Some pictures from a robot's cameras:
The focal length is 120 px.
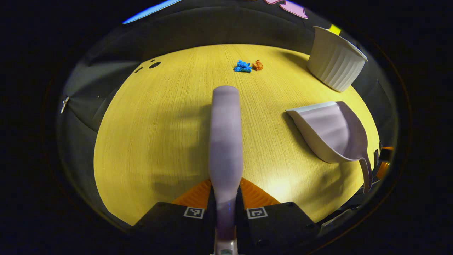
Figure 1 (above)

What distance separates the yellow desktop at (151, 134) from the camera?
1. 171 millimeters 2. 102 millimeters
1. 171 millimeters
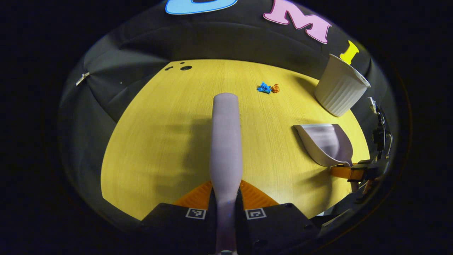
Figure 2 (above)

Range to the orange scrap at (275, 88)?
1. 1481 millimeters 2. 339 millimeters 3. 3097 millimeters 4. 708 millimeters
2. 339 millimeters
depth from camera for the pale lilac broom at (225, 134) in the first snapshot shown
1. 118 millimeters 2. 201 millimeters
1. 118 millimeters
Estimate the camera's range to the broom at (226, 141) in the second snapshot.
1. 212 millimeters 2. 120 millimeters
2. 120 millimeters
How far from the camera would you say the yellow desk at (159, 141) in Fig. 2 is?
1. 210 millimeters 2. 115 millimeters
1. 210 millimeters
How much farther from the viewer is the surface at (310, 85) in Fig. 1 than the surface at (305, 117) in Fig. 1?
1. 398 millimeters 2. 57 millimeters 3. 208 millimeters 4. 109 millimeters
2. 57 millimeters
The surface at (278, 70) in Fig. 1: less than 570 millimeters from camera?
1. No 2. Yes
2. Yes
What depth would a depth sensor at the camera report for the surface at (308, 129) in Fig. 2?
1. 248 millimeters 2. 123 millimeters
1. 248 millimeters
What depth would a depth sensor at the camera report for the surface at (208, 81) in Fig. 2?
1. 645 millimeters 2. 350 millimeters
2. 350 millimeters
